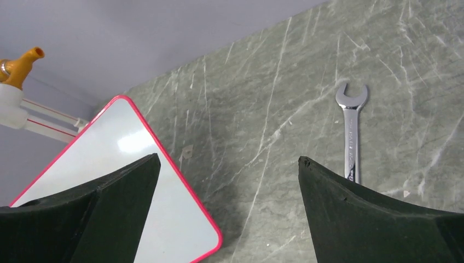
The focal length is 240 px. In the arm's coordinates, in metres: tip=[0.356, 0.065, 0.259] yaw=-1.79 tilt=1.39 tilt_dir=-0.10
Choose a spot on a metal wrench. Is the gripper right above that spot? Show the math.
Metal wrench: pixel (352, 104)
Where the gripper would land: (328, 213)
Offset right in the picture ~ 0.065 m
Offset up in the picture ~ 0.154 m
Picture right, in the arm's axes = (cos(yaw), sin(yaw)) = (cos(-1.79), sin(-1.79)) = (-0.217, -0.976)
Picture up, in the arm's axes = (-sin(yaw), cos(yaw)) = (0.976, -0.217)
Move = offset right * picture right + offset up * picture up = 0.065 * (-0.217, -0.976) + 0.154 * (0.976, -0.217) = (0.136, -0.097) m
New position = tip + move = (0.356, 0.065) + (0.136, -0.097) = (0.492, -0.032) m
Distance to move = sqrt(0.136**2 + (-0.097)**2) = 0.167 m
Lined up (within 0.02 m)? 0.167 >= 0.02, so no
